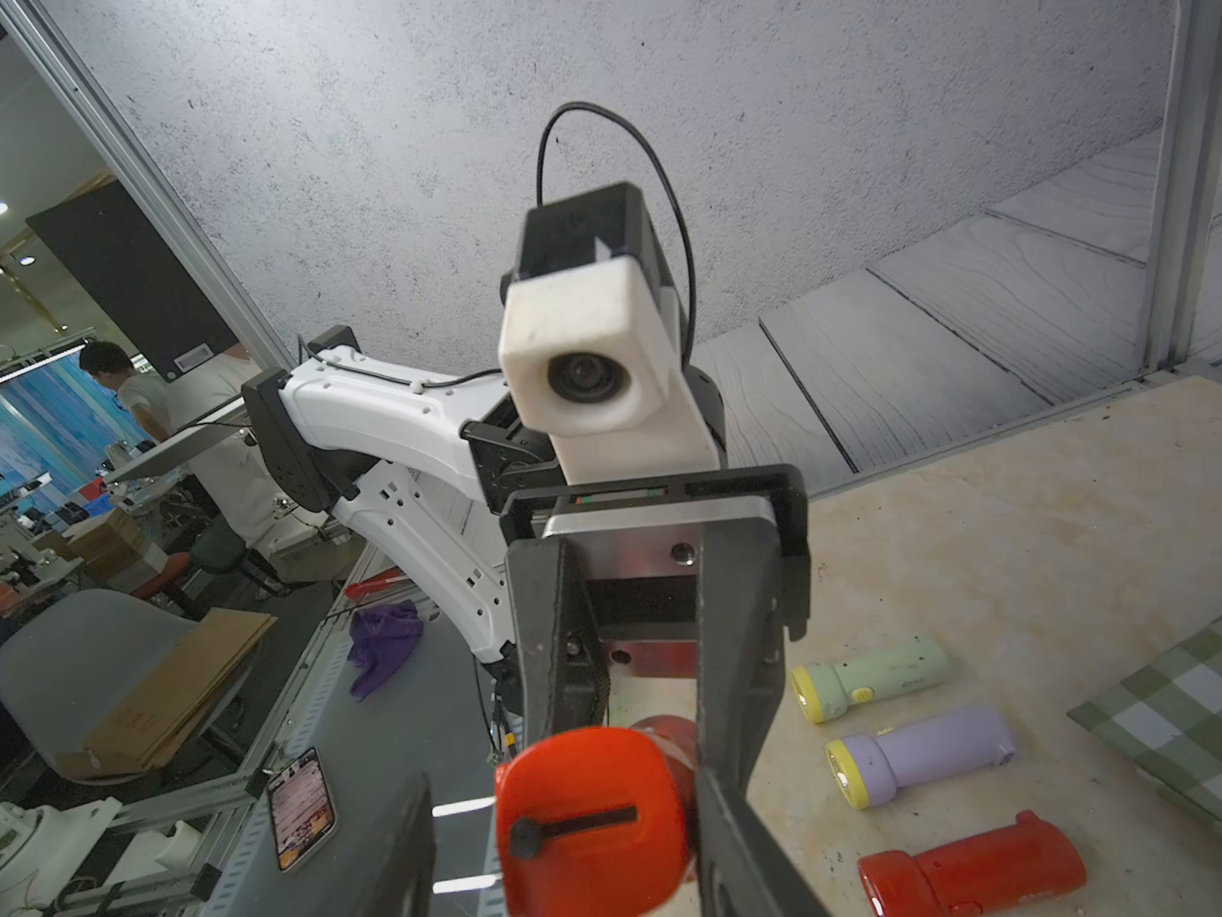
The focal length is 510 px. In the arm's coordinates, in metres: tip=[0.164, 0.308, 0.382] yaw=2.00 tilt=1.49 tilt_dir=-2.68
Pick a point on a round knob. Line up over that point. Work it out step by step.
Round knob: pixel (528, 838)
Going straight down, the gripper lands at: (570, 782)
Gap right in the image ~ -0.009 m
Gap up in the image ~ -0.006 m
Image right, in the arm's axes = (cos(yaw), sin(yaw)) = (cos(2.00), sin(2.00)) = (-0.416, 0.909)
Image up, in the arm's axes = (-sin(yaw), cos(yaw)) = (-0.909, -0.416)
Move = gap right * image right + gap up * image up = -0.009 * (-0.416, 0.909) + (-0.006) * (-0.909, -0.416) = (0.009, -0.006) m
New position = tip + move = (0.164, 0.308) + (0.009, -0.006) = (0.173, 0.302) m
Distance to move = sqrt(0.009**2 + (-0.006)**2) = 0.011 m
Lined up before the move (within 0.02 m)? 0.011 < 0.02, so yes
